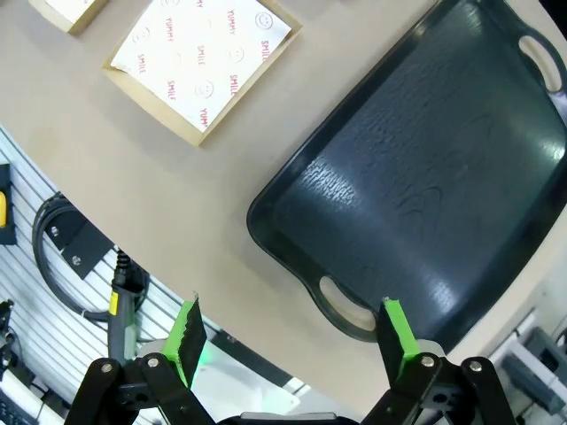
The spot at (73, 339) — depth in centimeters? No need to be exact. Reply in plain English. Answer: The depth is 48 cm.
The box at (202, 62) — depth in centimeters? No need to be exact. Reply in plain English. Answer: The depth is 27 cm.
The spot at (22, 197) — depth in centimeters? No need to be exact. Reply in plain English. Answer: The depth is 43 cm.
